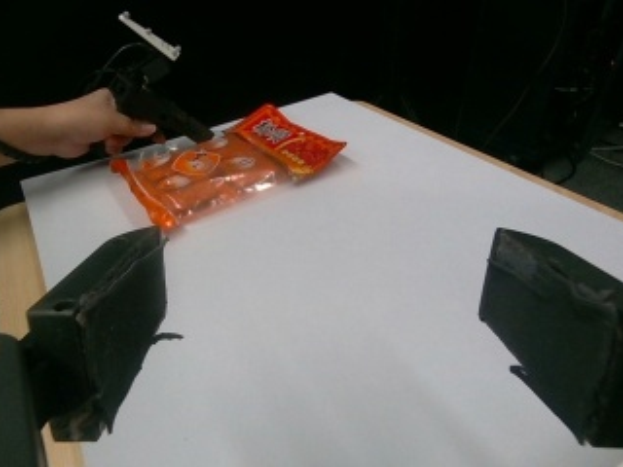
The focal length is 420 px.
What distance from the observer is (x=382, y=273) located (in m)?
0.378

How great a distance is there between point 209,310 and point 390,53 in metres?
1.443

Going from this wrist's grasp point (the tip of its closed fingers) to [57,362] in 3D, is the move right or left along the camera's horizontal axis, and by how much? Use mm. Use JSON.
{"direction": "left", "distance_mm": 40}

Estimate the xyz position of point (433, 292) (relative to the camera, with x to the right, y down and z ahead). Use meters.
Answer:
(0.100, 0.049, 0.359)

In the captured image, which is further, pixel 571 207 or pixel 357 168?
pixel 357 168

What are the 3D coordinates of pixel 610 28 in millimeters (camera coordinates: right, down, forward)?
(1137, -786, 1692)

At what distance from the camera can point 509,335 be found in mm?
93

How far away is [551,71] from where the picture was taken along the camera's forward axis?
1402 mm

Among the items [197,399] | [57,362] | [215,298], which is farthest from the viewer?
[215,298]

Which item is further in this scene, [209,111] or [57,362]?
[209,111]

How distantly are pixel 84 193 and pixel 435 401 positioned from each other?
44.5 cm

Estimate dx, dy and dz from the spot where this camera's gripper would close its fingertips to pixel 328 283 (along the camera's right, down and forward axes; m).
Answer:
(0.013, 0.037, 0.257)

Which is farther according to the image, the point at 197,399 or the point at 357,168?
the point at 357,168

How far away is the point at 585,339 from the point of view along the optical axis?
7.3 cm

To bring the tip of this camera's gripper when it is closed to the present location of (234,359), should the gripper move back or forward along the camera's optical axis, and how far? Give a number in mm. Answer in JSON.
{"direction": "forward", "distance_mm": 195}

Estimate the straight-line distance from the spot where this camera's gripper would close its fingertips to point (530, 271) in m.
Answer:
0.050

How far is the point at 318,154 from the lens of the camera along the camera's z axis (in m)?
0.528

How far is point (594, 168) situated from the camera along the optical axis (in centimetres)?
173.6

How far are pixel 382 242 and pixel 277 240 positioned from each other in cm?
10.2

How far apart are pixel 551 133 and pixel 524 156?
16.0cm

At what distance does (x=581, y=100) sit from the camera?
5.294 feet

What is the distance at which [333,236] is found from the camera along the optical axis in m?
0.421

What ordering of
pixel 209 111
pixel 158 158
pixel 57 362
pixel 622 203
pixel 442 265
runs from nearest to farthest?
pixel 57 362 < pixel 442 265 < pixel 158 158 < pixel 209 111 < pixel 622 203

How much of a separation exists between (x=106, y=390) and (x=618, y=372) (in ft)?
0.270

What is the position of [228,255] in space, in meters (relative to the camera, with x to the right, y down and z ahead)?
(-0.080, 0.021, 0.400)

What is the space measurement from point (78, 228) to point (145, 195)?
78 millimetres

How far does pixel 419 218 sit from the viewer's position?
442 mm
